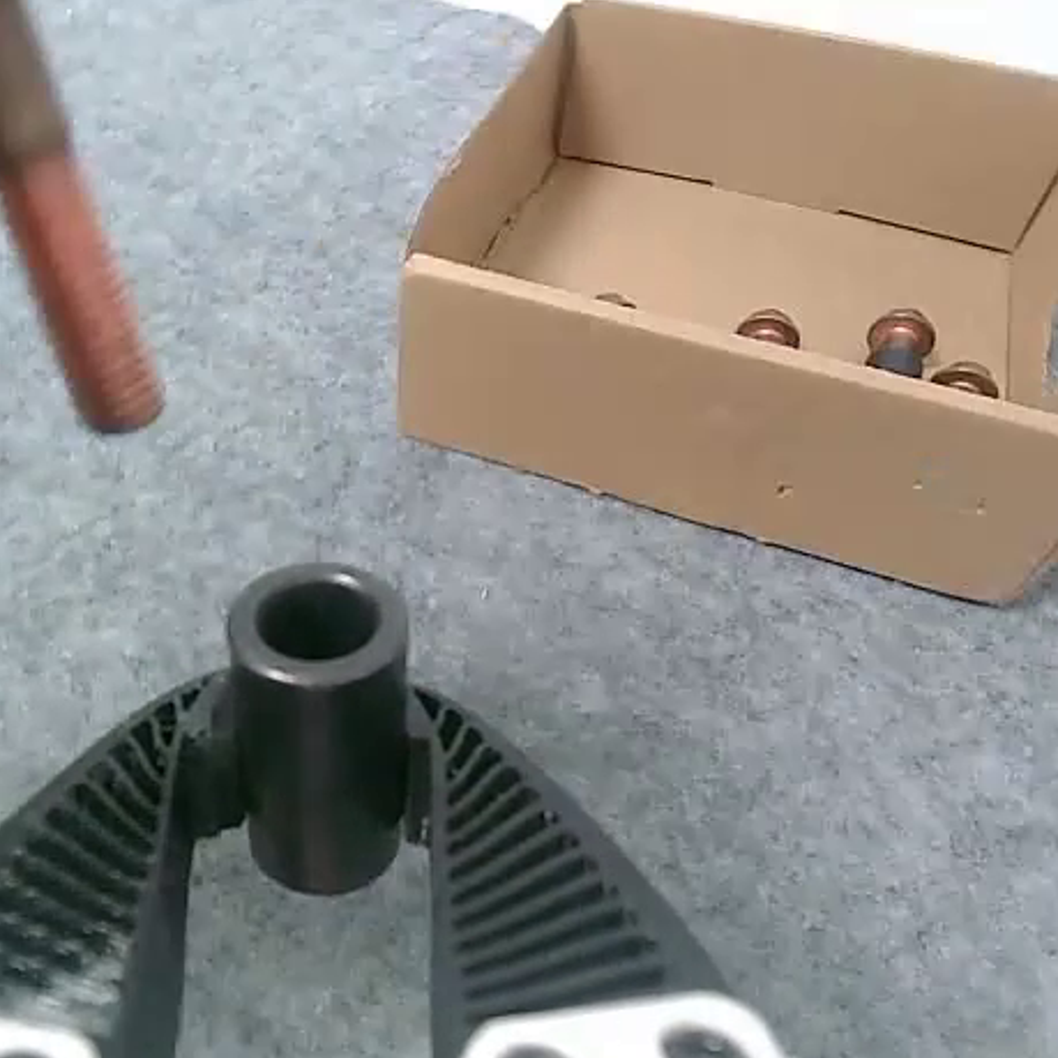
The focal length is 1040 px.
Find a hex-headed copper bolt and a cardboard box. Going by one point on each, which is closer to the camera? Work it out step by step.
Hex-headed copper bolt: pixel (900, 339), depth ≈ 34.7 cm
Cardboard box: pixel (715, 169), depth ≈ 42.8 cm
Comparison: 34.7 < 42.8
Answer: hex-headed copper bolt
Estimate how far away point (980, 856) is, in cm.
25.2
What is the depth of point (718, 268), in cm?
39.5
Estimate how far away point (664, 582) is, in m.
0.303
